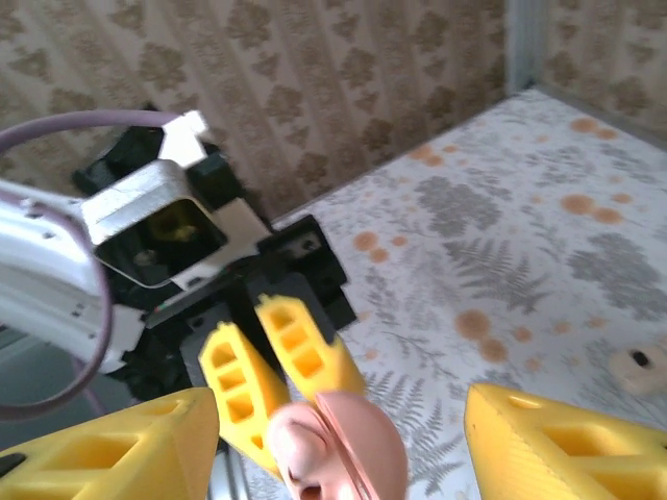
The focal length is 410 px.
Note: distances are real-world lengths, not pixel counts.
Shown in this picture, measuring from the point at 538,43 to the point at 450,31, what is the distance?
181 mm

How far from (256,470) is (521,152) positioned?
0.606 m

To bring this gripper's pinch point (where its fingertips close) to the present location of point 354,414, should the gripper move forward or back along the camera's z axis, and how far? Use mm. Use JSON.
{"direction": "forward", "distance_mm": 36}

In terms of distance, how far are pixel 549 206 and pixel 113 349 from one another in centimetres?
58.3

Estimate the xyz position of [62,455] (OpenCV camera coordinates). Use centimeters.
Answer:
(-4.4, 3.3, 6.4)

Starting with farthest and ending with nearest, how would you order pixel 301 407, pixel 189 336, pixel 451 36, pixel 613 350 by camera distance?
pixel 451 36 > pixel 613 350 > pixel 189 336 > pixel 301 407

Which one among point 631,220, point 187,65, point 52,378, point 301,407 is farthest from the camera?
point 52,378

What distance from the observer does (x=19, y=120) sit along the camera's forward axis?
1.848 ft

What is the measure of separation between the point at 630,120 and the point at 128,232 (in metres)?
0.774

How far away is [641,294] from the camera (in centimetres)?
45.9

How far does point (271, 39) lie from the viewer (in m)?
0.619

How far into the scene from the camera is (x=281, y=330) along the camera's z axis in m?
0.170

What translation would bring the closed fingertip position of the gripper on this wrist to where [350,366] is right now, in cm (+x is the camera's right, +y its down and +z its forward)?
(0.4, 1.1, 7.0)

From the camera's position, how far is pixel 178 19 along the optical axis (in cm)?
56.0

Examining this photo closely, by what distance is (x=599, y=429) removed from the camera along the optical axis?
69mm

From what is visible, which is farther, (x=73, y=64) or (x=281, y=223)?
(x=281, y=223)

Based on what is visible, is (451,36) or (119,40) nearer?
(119,40)

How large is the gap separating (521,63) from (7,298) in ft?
2.912

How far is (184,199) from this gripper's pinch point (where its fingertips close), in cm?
9.2

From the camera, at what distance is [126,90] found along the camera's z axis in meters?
0.590

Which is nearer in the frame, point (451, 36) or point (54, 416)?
point (54, 416)

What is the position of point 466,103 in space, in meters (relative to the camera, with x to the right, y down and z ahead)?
(0.265, -0.298, 0.826)

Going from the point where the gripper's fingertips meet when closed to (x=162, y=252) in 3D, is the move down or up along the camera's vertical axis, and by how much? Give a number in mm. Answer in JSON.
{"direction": "up", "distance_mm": 34}

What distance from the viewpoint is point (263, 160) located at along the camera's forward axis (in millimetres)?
741

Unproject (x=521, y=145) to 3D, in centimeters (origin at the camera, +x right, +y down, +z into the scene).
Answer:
(30.9, -17.4, 67.6)

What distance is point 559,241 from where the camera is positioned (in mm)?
537

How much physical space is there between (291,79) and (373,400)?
51.0 cm
